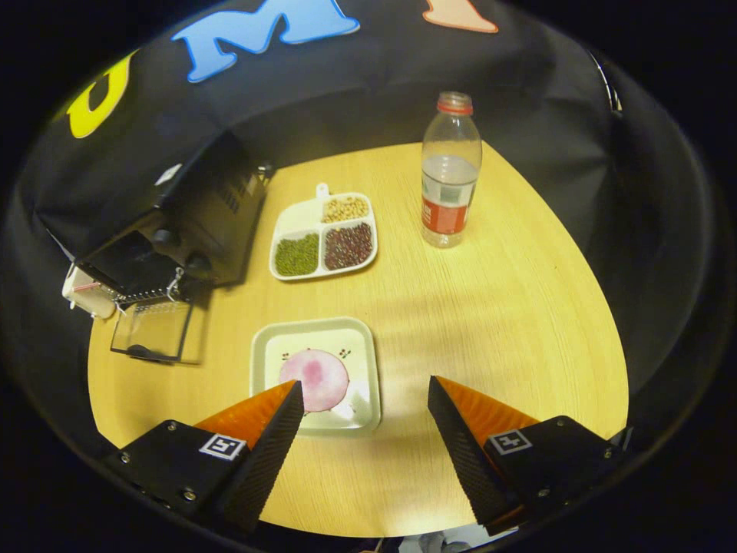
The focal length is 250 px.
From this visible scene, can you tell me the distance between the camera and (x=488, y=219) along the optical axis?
0.331 m

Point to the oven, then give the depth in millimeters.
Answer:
(175, 222), 203 millimeters

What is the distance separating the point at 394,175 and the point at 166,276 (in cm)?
43.8

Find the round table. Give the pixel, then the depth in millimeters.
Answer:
(521, 307), 253 millimeters

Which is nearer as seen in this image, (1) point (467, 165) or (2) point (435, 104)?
(1) point (467, 165)

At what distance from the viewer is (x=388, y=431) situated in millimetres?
207

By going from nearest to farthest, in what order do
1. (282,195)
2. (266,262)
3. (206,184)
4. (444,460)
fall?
(444,460), (206,184), (266,262), (282,195)

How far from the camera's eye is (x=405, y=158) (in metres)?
0.445

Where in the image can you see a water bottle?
(450,173)

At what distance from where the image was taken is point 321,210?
369mm

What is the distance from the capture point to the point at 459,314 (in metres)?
0.264

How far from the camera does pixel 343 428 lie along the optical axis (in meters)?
0.214

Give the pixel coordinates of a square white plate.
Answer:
(359, 338)

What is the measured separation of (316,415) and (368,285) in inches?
7.38

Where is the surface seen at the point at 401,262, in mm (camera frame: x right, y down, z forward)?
(42, -21, 313)

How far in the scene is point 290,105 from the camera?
0.340m

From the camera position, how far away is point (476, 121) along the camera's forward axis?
39.7cm

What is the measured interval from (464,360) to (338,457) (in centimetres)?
18.4

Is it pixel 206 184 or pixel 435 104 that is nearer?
pixel 206 184

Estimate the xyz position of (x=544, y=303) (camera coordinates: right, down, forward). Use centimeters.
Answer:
(22.1, 3.7, 24.8)

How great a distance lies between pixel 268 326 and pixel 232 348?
0.073 meters
